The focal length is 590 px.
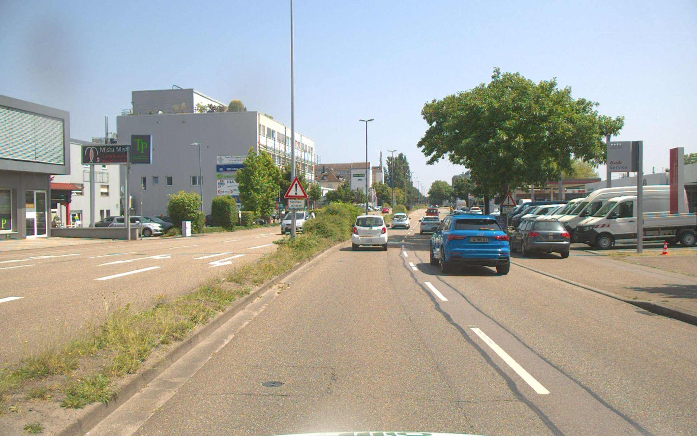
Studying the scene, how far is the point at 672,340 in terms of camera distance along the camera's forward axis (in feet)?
24.7

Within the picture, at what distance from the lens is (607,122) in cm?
2775

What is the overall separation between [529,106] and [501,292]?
16395 millimetres

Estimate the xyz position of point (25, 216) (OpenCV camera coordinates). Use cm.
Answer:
(-1904, 12, 3393)

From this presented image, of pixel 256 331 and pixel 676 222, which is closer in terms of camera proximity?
pixel 256 331

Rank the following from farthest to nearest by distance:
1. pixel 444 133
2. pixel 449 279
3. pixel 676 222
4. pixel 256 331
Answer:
pixel 444 133, pixel 676 222, pixel 449 279, pixel 256 331

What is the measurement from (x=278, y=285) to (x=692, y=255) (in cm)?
1755

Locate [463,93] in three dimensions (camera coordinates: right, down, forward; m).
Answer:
(5.74, -6.08, 30.94)

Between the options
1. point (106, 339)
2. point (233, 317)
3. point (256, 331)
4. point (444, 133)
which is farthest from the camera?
point (444, 133)

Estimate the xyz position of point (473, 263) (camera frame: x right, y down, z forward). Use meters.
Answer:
(3.06, 1.19, 15.01)

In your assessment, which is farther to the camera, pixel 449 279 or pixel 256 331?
pixel 449 279

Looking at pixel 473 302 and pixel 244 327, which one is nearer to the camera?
pixel 244 327

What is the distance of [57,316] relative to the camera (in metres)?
8.24

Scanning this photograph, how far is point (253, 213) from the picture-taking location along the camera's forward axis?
2307 inches

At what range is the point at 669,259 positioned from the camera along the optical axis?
21.5m

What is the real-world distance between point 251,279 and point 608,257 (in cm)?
1639

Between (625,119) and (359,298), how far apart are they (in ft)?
71.3

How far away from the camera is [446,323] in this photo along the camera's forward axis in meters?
8.50

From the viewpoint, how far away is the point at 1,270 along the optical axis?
14.9 m

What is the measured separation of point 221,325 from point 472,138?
865 inches

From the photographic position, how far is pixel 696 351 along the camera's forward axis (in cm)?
683

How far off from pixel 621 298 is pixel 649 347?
4791mm

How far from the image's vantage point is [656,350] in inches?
272
